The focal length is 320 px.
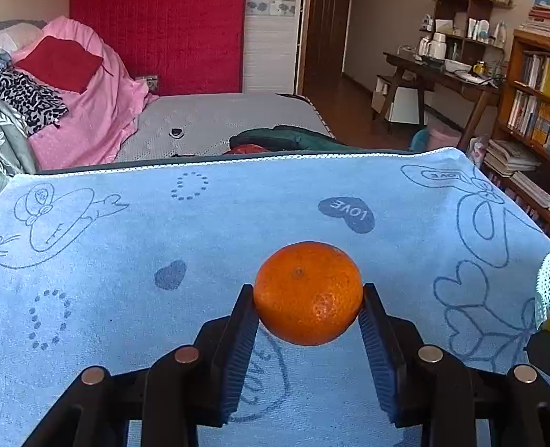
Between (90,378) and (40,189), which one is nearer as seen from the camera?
(90,378)

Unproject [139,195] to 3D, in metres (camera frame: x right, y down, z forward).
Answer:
(-0.177, -0.035, 0.396)

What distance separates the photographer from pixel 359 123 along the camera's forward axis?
289.1 centimetres

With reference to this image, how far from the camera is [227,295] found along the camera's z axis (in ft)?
0.912

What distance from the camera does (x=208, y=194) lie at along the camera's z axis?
409 millimetres

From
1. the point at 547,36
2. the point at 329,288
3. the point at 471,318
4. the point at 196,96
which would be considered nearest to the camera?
the point at 329,288

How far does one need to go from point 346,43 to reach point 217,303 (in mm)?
5562

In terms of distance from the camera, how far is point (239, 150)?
3.116 feet

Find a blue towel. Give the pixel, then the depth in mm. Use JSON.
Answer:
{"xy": [154, 242], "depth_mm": 325}

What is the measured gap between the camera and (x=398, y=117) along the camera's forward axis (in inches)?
102.81

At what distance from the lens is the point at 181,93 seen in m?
2.736

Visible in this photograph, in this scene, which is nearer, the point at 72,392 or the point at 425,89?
the point at 72,392

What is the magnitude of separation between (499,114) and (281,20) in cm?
232.7

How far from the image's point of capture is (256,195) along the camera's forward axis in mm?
411

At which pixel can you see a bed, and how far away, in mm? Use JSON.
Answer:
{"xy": [217, 121], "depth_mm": 1618}

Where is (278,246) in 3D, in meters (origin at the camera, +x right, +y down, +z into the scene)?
(0.004, 0.024, 0.331)

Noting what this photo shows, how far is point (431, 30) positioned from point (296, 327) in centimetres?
274.4

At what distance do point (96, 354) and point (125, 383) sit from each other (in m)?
0.184

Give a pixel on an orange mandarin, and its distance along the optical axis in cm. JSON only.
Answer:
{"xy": [308, 292], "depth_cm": 10.3}

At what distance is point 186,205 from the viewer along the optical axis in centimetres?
38.6
